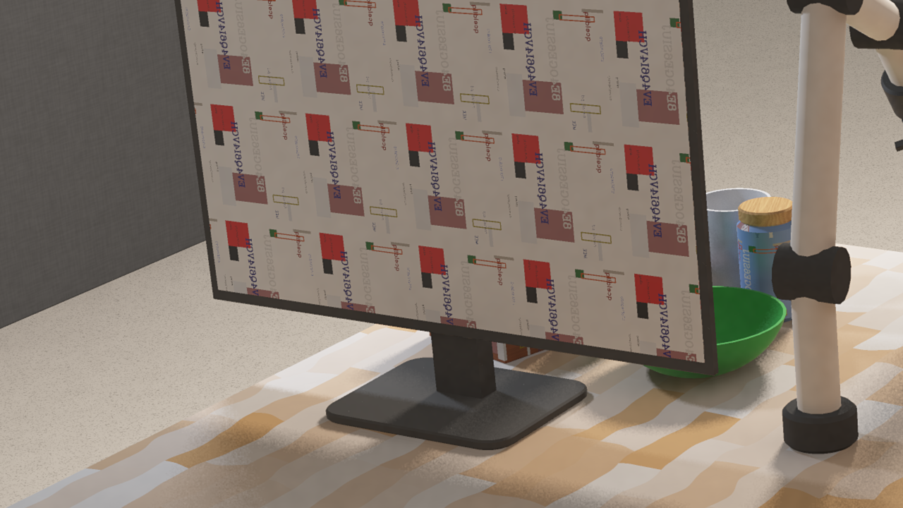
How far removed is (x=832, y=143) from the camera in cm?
237.1

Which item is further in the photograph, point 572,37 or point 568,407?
point 568,407

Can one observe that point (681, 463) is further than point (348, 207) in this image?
No

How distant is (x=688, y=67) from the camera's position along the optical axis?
233.3 centimetres

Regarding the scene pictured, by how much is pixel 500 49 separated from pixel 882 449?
0.504m

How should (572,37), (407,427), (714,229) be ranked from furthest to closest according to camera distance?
(714,229), (407,427), (572,37)

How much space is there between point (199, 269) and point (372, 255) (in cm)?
310.9

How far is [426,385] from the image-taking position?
2654 mm

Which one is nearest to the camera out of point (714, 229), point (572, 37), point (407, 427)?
point (572, 37)

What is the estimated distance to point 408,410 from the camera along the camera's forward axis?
8.504 ft

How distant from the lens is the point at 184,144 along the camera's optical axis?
228.06 inches

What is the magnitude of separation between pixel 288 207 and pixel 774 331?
497 mm

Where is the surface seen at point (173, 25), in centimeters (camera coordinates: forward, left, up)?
(572.3, 59.6, 49.0)

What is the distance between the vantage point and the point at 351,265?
2.638 m

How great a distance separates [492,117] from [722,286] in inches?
18.03

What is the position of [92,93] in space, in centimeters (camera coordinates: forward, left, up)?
(555.9, 74.9, 33.5)

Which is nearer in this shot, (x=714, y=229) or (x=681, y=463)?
(x=681, y=463)

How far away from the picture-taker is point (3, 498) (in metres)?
4.574

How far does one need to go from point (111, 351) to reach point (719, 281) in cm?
260.7

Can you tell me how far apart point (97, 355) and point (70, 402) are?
253 millimetres

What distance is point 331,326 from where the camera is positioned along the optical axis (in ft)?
17.260

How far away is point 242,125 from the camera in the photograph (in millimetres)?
2666

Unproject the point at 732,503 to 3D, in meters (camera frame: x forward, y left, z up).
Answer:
(2.333, -0.246, -0.218)
